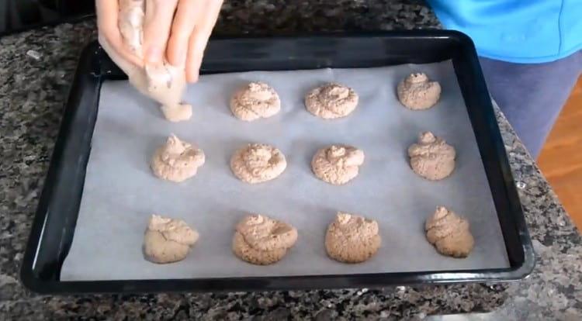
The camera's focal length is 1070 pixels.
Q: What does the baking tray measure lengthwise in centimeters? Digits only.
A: 40.7
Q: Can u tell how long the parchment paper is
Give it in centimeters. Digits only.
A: 35.7
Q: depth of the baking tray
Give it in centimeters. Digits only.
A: 103.5
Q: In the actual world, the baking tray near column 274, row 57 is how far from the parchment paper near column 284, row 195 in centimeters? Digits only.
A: 15.2
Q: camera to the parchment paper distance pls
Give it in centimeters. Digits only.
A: 95.8
